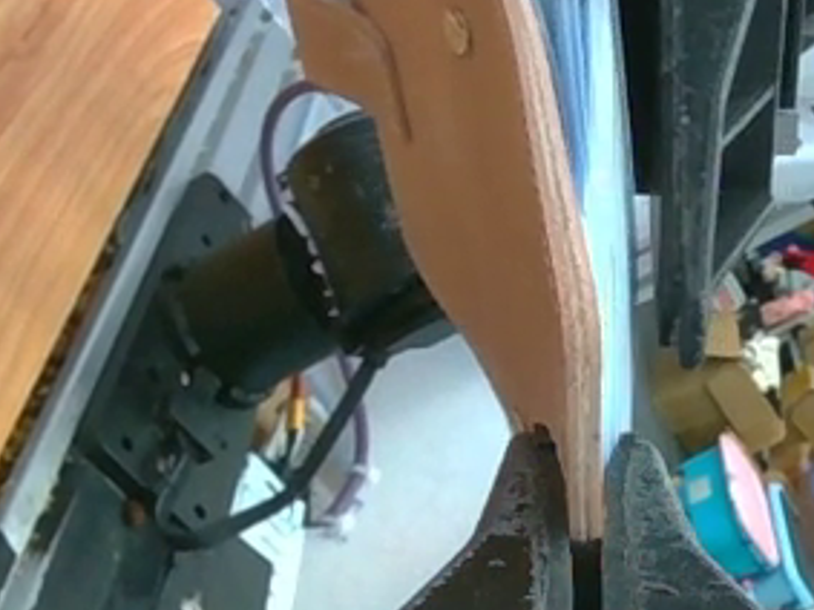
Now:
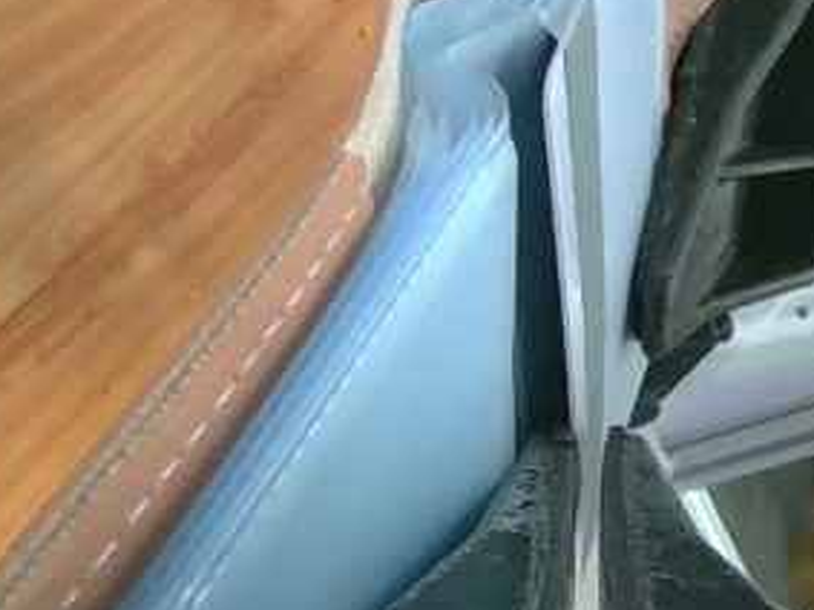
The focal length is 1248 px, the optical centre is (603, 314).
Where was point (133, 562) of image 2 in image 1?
moved
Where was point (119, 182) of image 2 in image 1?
out of view
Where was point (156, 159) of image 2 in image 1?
out of view
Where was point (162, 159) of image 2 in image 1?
out of view
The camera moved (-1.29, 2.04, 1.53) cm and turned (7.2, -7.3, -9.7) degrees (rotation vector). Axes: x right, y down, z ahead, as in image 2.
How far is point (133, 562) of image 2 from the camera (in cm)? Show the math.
In image 1: it moved, so can't triangulate
Estimated depth ≈ 7.8 cm
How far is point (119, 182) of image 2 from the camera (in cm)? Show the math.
In image 1: out of view, so can't triangulate
Estimated depth ≈ 42.4 cm
